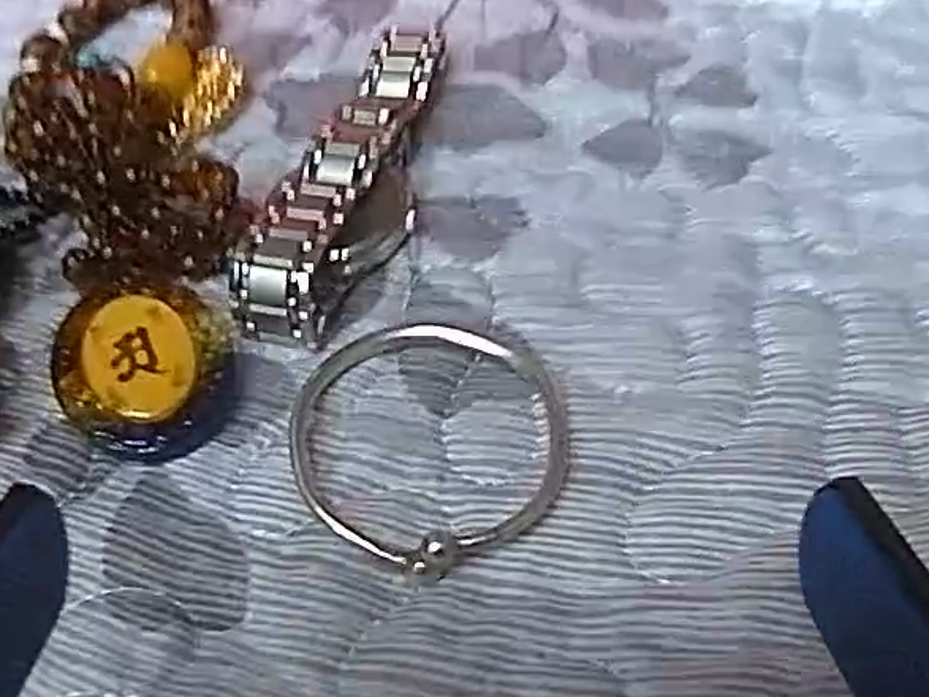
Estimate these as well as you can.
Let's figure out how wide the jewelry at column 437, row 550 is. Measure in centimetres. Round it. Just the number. 5
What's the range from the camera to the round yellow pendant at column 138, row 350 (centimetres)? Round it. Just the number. 17
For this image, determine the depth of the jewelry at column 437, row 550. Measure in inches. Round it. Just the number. 6
